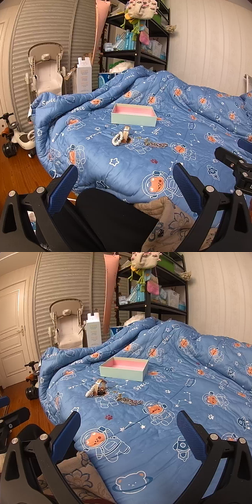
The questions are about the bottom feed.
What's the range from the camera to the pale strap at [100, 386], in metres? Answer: 0.407 metres
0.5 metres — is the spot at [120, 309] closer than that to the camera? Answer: No
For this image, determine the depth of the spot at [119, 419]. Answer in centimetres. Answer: 29.8 centimetres
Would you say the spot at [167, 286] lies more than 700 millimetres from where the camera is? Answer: Yes
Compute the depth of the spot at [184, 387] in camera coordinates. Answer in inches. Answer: 17.1 inches
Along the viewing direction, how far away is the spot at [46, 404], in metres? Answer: 0.489 metres
